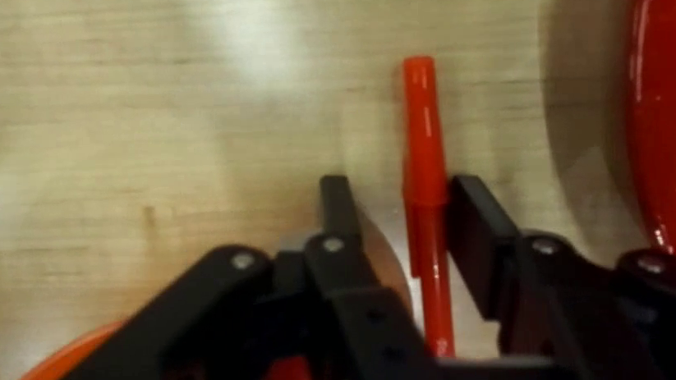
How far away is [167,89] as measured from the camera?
0.519 ft

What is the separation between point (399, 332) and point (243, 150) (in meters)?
0.085

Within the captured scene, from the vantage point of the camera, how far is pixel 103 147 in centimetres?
16.4

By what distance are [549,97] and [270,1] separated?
0.076 meters

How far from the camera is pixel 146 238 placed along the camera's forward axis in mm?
173

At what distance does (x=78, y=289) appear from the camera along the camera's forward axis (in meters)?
0.179

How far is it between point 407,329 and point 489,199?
69mm

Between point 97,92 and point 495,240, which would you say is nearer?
point 495,240

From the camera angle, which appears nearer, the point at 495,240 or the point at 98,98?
the point at 495,240

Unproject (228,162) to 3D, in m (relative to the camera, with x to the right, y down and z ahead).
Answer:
(-0.030, -0.008, 0.165)

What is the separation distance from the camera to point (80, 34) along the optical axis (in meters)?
0.153

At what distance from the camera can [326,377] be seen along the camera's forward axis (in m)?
0.108

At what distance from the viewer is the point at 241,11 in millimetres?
151

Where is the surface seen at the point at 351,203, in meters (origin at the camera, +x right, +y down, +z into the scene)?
(0.003, 0.003, 0.150)

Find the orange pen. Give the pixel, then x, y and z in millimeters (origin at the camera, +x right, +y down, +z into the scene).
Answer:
[424, 144], at (22, -12, 159)

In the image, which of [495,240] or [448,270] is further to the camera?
[448,270]

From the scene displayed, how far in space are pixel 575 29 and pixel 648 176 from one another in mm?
40

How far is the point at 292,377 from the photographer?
5.47 inches
